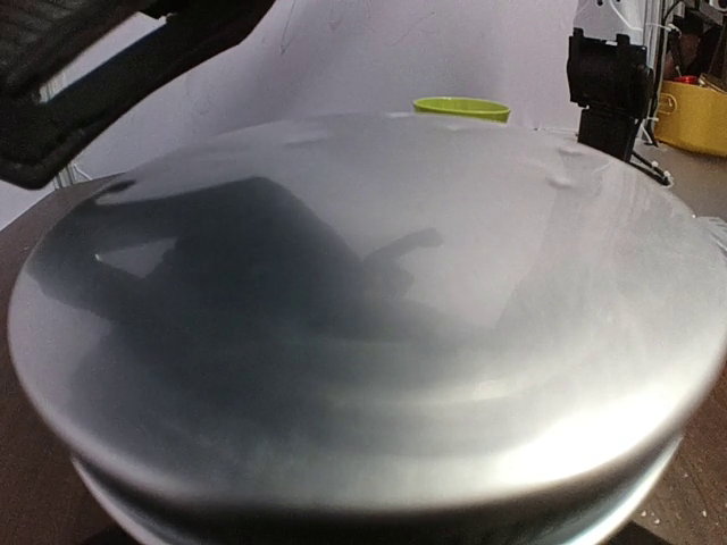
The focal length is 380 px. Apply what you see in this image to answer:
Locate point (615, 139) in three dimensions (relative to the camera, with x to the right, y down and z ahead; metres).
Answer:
(0.246, -0.147, 0.317)

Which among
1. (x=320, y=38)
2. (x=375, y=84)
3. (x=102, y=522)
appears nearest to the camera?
(x=102, y=522)

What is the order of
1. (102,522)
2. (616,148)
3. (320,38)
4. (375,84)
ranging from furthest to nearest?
(375,84) > (320,38) > (616,148) > (102,522)

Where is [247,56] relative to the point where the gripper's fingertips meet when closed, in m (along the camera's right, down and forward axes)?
(-0.179, -0.375, 0.363)

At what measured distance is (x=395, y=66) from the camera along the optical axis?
486 mm

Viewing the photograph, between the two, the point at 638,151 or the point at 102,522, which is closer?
the point at 102,522

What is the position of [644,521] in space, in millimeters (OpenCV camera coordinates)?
(90, 79, 88)

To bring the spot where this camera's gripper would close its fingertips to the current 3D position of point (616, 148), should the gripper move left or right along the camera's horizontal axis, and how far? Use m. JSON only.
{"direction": "right", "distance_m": 0.247}

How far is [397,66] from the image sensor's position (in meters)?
0.49

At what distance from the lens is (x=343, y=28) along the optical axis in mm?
450

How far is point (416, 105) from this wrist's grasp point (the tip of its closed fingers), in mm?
403

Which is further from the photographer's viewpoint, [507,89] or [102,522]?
[507,89]

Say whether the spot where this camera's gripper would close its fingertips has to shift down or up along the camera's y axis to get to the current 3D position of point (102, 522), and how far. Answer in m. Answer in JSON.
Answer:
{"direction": "down", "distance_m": 0.030}

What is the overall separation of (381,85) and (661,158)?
1.455 ft

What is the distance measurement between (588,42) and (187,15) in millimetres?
365

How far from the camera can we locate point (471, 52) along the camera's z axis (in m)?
0.48

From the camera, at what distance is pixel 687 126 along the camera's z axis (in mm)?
477

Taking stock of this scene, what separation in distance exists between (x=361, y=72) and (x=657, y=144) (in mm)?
518

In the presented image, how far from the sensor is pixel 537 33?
467mm

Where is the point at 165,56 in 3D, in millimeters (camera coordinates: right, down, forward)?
(-47, -51, 67)

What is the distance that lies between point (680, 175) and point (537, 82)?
0.27 meters

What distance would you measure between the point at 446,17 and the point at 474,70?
0.299 feet

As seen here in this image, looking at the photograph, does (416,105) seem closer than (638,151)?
Yes

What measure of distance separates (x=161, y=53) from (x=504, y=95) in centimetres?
57.4

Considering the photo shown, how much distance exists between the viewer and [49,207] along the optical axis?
1.244 feet

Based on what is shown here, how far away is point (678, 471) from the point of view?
0.325 ft

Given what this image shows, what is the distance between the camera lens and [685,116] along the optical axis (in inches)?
18.54
